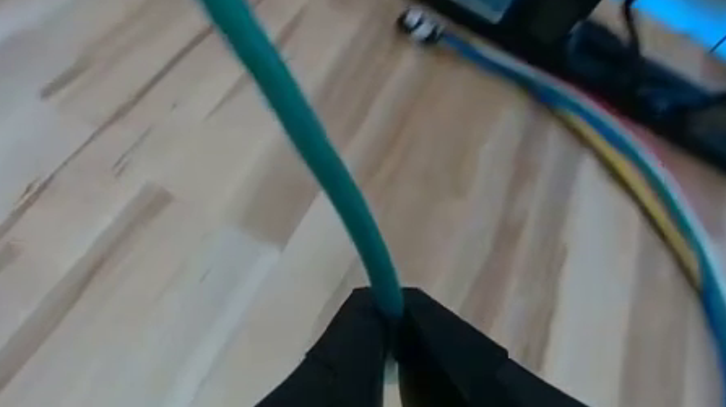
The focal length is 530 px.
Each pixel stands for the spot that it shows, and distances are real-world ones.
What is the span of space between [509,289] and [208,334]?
0.188 meters

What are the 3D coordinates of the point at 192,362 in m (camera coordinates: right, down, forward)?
(-0.085, 0.079, 0.254)

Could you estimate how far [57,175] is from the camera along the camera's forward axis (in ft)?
0.926

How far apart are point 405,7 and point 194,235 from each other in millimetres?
283

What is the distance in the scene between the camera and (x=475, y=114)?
0.415 metres

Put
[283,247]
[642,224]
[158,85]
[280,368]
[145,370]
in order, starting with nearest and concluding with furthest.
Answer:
[145,370], [280,368], [283,247], [158,85], [642,224]

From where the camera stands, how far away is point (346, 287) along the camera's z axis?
0.993 ft

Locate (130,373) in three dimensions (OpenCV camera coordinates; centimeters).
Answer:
(-11.2, 8.2, 24.2)

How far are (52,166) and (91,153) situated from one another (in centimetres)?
2.2

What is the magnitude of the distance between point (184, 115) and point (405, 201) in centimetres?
15.3

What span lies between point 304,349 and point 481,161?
196 millimetres

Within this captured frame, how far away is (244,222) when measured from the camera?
0.998ft

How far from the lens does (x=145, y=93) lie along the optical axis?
330 mm

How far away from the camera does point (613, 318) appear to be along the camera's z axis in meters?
0.353

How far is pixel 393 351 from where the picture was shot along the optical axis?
3.63 inches

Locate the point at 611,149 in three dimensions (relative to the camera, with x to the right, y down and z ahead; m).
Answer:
(0.200, -0.043, 0.437)

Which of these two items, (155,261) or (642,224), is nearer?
(155,261)

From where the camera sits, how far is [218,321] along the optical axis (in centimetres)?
26.9

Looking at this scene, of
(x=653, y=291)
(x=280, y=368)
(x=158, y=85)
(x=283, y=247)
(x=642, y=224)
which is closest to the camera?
(x=280, y=368)

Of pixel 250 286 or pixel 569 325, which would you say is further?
pixel 569 325

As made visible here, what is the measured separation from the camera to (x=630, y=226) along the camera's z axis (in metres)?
0.404

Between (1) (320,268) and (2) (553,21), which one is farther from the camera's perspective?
(2) (553,21)

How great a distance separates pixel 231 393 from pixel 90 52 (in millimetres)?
236
